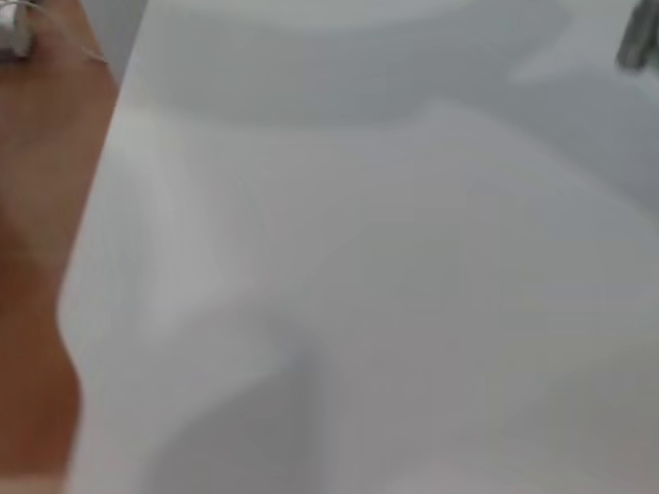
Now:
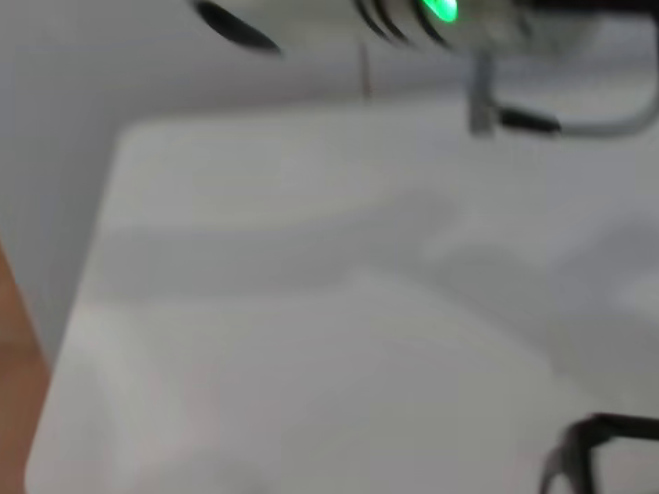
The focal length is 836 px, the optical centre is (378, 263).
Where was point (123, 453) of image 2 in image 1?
[166, 299]
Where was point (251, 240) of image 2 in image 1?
[321, 22]
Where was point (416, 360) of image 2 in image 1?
[504, 203]
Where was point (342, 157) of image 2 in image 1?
out of view
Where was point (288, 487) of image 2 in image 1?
[343, 357]
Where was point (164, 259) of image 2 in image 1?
[218, 46]
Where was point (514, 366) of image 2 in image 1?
[625, 220]
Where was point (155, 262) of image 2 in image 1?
[209, 49]
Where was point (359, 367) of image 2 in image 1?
[436, 208]
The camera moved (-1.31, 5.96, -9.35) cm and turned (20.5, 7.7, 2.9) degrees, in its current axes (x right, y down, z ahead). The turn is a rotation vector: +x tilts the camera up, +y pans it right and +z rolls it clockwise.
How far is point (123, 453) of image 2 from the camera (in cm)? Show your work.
In image 1: (166, 299)
Lens distortion: small
With the camera's turn undone = (166, 299) rotated by (-20.5, -7.7, -2.9) degrees = (25, 643)
Parallax in y = 643 - 453 = 190 px
Pixels from centre = 643 - 263 = 380 px
Depth = (focal length * move down - pixels from centre * move ahead) / parallax = (836 * 5.96 - 380 * (-9.35)) / 190 = (4982.56 - (-3553)) / 190 = 8535.56 / 190 = 44.9 cm
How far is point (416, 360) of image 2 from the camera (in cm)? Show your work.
In image 1: (504, 203)
Lens distortion: small
With the camera's turn undone = (504, 203) rotated by (-20.5, -7.7, -2.9) degrees = (397, 505)
Parallax in y = 505 - 360 = 145 px
Pixels from centre = 505 - 263 = 242 px
Depth = (focal length * move down - pixels from centre * move ahead) / parallax = (836 * 5.96 - 242 * (-9.35)) / 145 = (4982.56 - (-2262.7)) / 145 = 7245.26 / 145 = 50.0 cm
